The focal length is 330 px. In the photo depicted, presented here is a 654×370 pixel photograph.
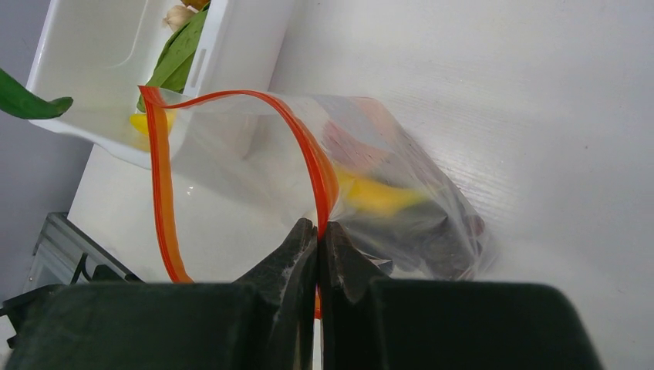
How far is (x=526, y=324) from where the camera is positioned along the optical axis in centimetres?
3.1

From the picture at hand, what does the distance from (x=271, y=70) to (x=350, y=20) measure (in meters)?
0.120

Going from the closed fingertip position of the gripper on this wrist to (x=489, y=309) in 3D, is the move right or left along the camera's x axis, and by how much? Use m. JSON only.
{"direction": "right", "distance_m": 0.019}

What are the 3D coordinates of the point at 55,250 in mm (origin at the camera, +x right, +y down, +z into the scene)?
(-507, 127, 620)

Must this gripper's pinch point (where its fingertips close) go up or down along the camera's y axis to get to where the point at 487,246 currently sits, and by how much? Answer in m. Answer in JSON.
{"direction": "down", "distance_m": 0.043}

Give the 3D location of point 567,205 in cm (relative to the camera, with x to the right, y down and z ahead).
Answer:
(22.3, 2.0, 30.2)

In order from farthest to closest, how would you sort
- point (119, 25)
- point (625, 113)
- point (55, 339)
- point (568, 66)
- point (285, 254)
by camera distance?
1. point (119, 25)
2. point (568, 66)
3. point (625, 113)
4. point (285, 254)
5. point (55, 339)

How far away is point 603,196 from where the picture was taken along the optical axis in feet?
0.957

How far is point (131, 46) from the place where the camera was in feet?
1.748

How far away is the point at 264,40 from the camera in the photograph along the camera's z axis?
40.0cm

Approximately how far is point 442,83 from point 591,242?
207mm

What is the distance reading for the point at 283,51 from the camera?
0.453m

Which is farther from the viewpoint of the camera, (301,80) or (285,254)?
(301,80)

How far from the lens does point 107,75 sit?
0.513 metres

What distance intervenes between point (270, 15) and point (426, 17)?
0.183m

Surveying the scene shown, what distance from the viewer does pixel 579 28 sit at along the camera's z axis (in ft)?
1.028

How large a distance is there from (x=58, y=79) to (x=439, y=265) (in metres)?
0.552

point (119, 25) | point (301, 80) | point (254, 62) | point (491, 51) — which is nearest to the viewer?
point (491, 51)

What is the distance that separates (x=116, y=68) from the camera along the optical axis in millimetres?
522

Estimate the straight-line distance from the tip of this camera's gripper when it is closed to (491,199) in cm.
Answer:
24.6

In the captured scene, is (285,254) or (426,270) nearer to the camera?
(285,254)

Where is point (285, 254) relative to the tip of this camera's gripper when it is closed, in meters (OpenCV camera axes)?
(-0.009, 0.003, -0.049)

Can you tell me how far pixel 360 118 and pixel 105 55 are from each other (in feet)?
1.357

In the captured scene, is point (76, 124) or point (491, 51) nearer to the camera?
point (491, 51)

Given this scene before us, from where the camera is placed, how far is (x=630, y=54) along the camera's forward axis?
0.295 metres

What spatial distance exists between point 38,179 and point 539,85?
0.802 meters

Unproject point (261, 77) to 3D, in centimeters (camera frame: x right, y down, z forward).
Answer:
(-8.0, -13.4, 41.9)
